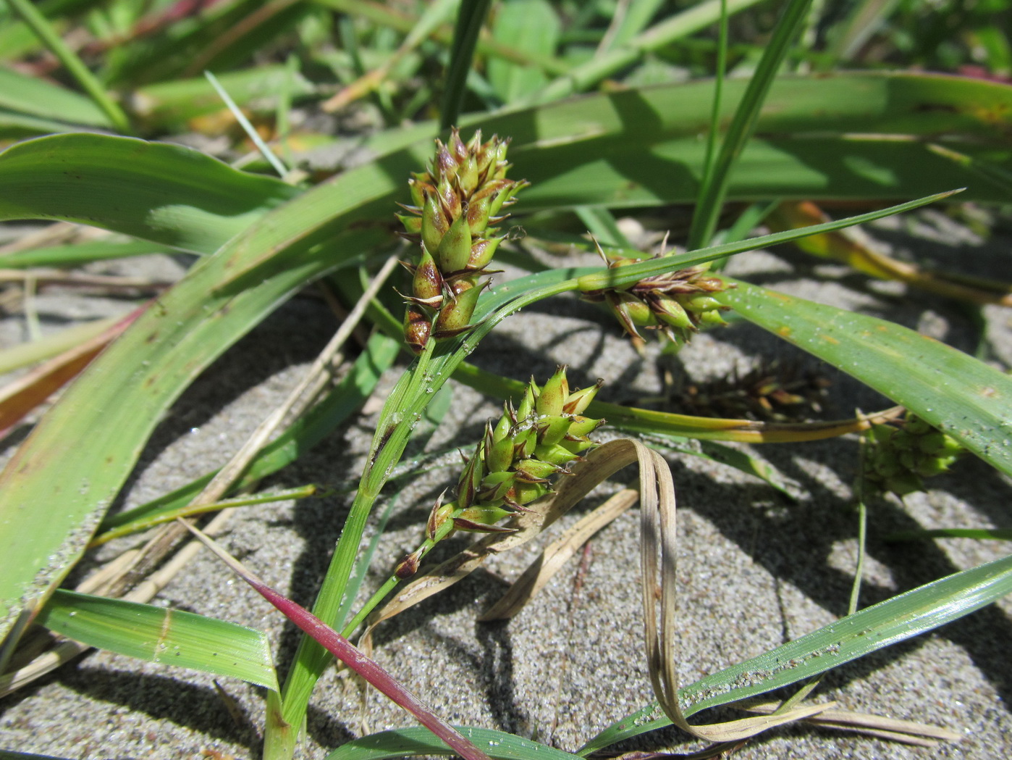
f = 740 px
I'm wondering how far the spot at pixel (x=661, y=101) is from the wide green leaf at (x=163, y=635).
[a] 3.3 cm
[b] 15.6 cm
[c] 5.6 cm
[d] 9.3 cm

[d] 9.3 cm

How far does the camera sit from the spot at pixel (x=661, y=101)?
[a] 20.8 cm
[b] 10.8 cm

[b] 10.8 cm

What distance is there between the spot at pixel (x=850, y=326) and the spot at pixel (x=47, y=197)?
[a] 4.4 cm
[b] 2.1 cm
[c] 9.0 cm
[d] 18.7 cm

[c] 9.0 cm

How far away from the viewer does the wide green leaf at (x=163, y=635) sit?
[a] 26.8 cm
[b] 7.3 cm
[c] 51.4 cm
[d] 14.0 cm

[b] 7.3 cm

